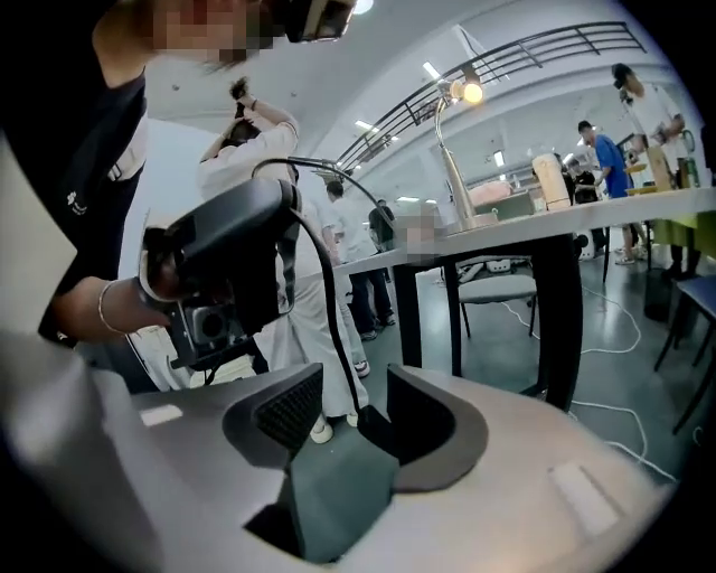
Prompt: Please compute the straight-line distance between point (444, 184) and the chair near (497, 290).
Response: 268.7 centimetres

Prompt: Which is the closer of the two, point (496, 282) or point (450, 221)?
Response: point (496, 282)

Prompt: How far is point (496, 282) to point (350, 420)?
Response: 102.6 centimetres

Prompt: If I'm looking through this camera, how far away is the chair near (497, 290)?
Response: 65.8 centimetres

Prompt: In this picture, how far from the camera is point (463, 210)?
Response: 36.7 centimetres

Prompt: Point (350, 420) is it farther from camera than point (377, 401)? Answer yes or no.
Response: no

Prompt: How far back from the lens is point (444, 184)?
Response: 249.8 centimetres

